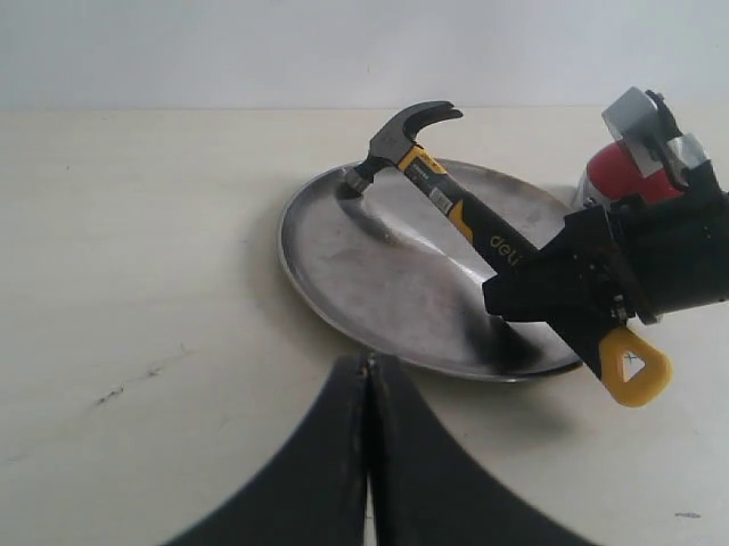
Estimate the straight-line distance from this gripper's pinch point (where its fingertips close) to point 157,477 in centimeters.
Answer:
19.6

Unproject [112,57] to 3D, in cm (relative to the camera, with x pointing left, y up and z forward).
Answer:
(23.7, 18.0, 53.5)

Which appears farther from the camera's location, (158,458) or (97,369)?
(97,369)

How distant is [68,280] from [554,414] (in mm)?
314

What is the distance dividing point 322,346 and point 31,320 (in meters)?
0.174

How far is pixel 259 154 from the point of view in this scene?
1.732 feet

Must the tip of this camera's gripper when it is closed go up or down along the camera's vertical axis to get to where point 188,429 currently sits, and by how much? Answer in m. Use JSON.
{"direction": "down", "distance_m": 0.062}

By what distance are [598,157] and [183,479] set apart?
0.407 meters

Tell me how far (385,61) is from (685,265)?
1.372 feet

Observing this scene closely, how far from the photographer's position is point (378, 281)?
398 mm

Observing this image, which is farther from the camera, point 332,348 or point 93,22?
point 93,22

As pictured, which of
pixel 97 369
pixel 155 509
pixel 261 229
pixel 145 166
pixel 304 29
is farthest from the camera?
pixel 304 29

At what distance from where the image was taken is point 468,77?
0.644 meters

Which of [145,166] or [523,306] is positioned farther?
[145,166]

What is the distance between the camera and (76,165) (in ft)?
1.569

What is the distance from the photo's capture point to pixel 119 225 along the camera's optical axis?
419 mm

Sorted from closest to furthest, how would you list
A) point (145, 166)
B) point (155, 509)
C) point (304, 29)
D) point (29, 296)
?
point (155, 509) → point (29, 296) → point (145, 166) → point (304, 29)

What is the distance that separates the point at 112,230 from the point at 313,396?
8.19 inches

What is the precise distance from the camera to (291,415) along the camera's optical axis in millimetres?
304

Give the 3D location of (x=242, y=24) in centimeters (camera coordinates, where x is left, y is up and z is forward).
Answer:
(11.6, 21.6, 54.5)

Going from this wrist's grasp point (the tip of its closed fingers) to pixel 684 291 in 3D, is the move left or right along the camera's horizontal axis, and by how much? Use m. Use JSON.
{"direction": "right", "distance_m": 0.152}

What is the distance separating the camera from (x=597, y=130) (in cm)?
65.8

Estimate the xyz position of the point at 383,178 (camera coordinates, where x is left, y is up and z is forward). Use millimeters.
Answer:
(-19, 63, 503)

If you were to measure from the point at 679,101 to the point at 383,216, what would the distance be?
0.519m

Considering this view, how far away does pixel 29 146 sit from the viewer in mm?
492

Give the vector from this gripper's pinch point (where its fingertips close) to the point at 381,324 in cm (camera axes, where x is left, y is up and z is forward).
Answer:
(-1.0, -1.8, 24.4)

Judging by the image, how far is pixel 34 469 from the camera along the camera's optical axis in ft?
0.874
